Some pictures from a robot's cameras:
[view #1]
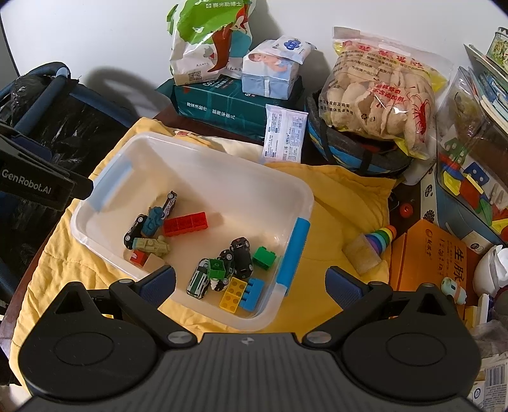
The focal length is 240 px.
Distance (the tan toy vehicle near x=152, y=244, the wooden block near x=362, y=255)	13 in
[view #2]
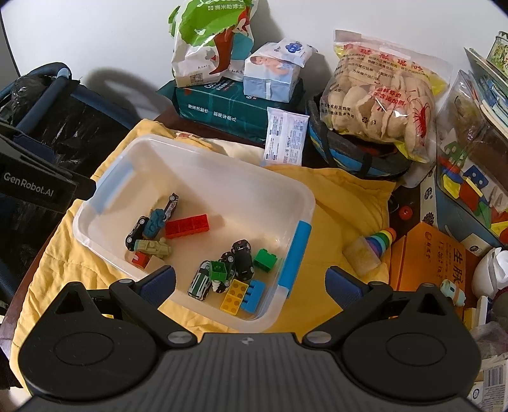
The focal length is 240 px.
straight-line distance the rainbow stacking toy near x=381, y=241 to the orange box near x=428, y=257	4 in
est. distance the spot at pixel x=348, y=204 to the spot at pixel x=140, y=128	20 in
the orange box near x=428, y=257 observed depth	12 in
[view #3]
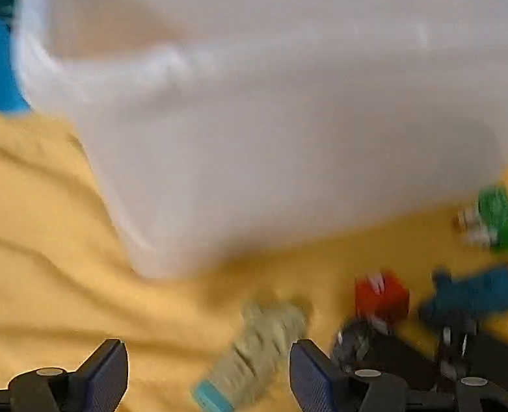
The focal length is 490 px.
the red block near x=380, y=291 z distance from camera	9 in
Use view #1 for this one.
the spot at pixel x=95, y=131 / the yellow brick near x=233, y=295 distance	35 in
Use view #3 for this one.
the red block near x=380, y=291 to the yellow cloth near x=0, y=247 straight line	8 in
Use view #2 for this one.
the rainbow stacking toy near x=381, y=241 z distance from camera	15 in
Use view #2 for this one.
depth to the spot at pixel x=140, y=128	20 in
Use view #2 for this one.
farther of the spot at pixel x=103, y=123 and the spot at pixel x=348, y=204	the spot at pixel x=103, y=123
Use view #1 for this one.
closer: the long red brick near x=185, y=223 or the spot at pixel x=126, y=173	the spot at pixel x=126, y=173
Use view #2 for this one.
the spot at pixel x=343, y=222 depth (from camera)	16 in
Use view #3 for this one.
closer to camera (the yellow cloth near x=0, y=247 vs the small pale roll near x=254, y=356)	the small pale roll
